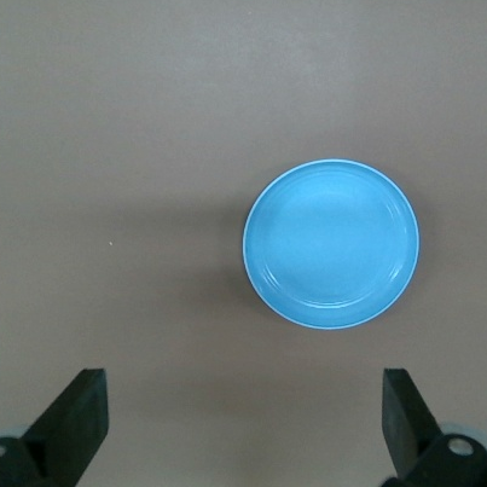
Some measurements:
Q1. Need the left-right offset of the blue plate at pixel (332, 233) wrt the fingertips. I need it in cm. Roughly is fine.
A1. 8 cm to the right

Q2. find the forward offset of the blue plate from the fingertips along the gripper's pointing direction
I need it in cm. Roughly is fine.
A2. about 37 cm

